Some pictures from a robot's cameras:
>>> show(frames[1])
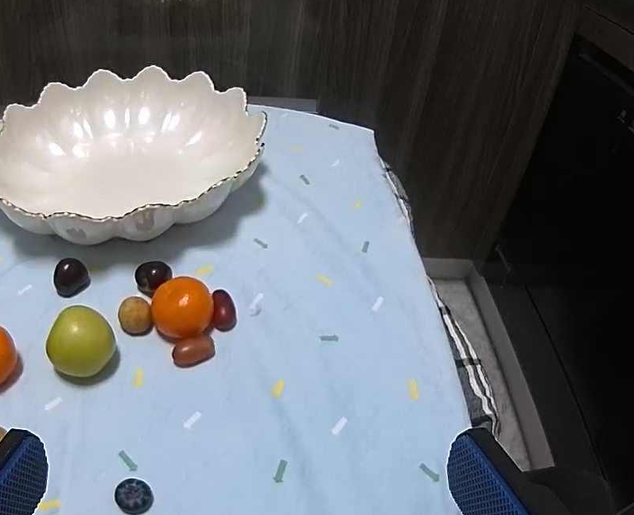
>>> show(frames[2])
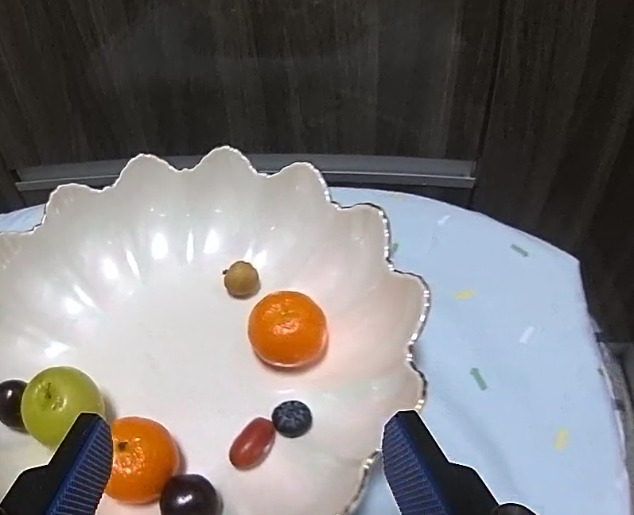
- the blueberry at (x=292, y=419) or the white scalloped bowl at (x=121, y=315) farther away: the white scalloped bowl
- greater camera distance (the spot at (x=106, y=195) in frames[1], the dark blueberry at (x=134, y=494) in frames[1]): the spot at (x=106, y=195) in frames[1]
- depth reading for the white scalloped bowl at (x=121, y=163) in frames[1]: 49.2 cm
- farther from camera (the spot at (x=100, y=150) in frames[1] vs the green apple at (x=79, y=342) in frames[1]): the spot at (x=100, y=150) in frames[1]
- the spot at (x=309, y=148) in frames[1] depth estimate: 55.9 cm
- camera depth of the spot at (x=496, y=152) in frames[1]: 87.4 cm
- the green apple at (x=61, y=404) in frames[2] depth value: 22.5 cm
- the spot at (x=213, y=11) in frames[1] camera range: 64.5 cm
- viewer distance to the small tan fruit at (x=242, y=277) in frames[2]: 31.9 cm
